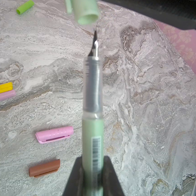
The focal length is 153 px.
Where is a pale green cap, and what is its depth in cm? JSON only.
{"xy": [83, 2], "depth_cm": 7.7}
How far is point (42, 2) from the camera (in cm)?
35.1
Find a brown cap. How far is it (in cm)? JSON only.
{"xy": [45, 167], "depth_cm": 21.3}
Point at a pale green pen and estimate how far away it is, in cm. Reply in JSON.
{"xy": [91, 113], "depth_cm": 7.8}
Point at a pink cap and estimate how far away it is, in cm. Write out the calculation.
Position in the image: (54, 134)
Opposite edges: (36, 138), (73, 131)
Apparent size = sqrt((73 - 36)^2 + (138 - 131)^2) = 38 px
Physical size ≈ 5.7 cm
Depth = focal length * physical size / apparent size = 153 * 5.7 / 38 = 22.9 cm
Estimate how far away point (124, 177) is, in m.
0.271
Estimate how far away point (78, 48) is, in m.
0.344
